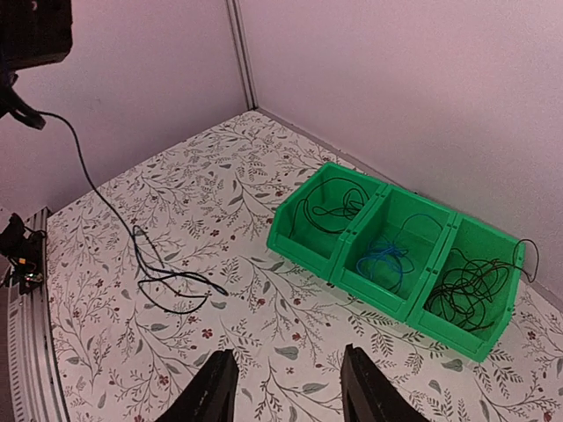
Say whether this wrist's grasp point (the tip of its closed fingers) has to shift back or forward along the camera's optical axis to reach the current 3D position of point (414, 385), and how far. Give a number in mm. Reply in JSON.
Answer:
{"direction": "forward", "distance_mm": 216}

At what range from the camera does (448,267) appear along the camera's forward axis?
0.418 m

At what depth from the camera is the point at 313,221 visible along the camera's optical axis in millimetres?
527

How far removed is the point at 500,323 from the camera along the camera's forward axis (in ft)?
0.902

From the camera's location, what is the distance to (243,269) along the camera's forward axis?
480mm

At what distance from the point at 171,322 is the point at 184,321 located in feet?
0.069

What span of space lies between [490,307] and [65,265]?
792 millimetres

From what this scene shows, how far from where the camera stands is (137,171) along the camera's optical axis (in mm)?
741

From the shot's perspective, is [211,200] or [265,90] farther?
[265,90]

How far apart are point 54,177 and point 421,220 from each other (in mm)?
915

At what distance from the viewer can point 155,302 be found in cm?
44.8

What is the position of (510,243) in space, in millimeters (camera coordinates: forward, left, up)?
(350, -333, -51)

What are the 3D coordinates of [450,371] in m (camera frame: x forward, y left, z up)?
(0.310, -0.219, -0.212)

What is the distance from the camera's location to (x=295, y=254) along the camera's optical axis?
0.444m

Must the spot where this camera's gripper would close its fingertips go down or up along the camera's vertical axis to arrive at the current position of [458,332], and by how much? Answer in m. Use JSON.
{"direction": "down", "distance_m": 0.101}

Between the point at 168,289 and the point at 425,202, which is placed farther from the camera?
the point at 168,289

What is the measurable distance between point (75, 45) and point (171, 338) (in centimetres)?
71.3

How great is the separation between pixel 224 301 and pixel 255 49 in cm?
68.9

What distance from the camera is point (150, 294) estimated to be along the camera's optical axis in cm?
46.0

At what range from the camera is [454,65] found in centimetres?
35.7

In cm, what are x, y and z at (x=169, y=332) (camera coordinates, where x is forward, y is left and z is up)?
(40.6, 17.2, -18.7)

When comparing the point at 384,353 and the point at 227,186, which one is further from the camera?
the point at 227,186

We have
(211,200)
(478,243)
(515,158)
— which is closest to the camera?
(515,158)

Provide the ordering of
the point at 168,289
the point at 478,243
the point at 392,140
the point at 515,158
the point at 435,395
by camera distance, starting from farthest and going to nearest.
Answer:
the point at 392,140, the point at 168,289, the point at 478,243, the point at 515,158, the point at 435,395

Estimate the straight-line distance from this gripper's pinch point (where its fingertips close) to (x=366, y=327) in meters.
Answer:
0.327

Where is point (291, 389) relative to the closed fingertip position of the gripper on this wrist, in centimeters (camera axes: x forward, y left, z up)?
(23.9, -1.0, -17.5)

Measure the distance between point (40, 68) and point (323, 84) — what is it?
70.8 centimetres
